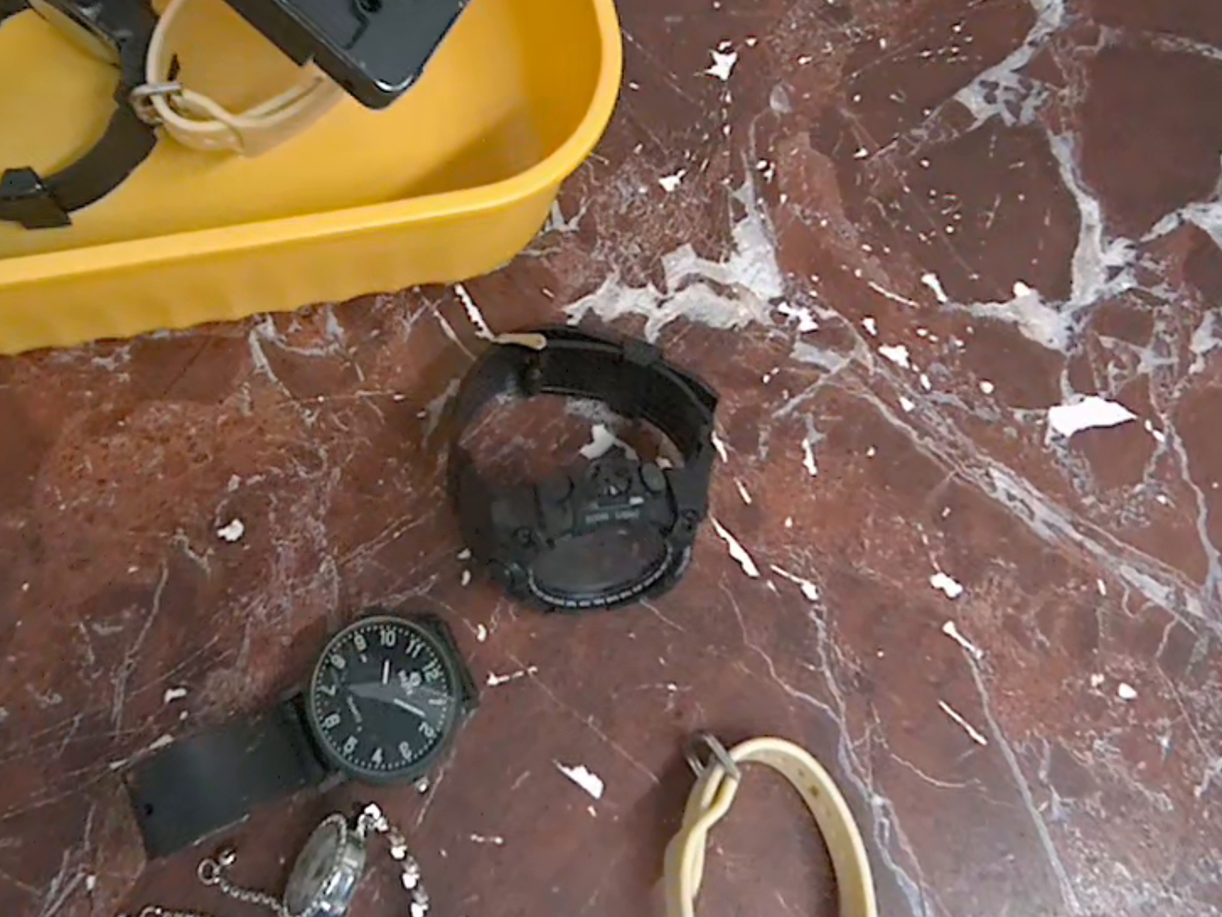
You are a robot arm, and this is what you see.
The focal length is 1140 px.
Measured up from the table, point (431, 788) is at 0.0 inches.
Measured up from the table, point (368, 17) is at 4.5 inches.
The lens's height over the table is 12.2 inches.
